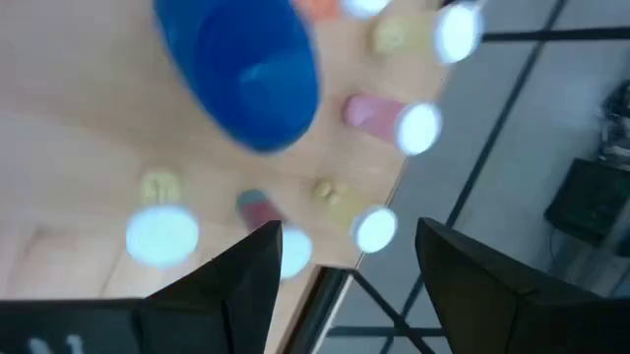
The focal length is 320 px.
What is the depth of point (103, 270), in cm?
22.3
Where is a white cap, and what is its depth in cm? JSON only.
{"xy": [162, 227], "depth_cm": 12.2}
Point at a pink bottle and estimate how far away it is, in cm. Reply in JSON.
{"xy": [404, 123], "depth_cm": 15.8}
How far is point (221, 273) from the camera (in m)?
0.07
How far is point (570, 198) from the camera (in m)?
2.14
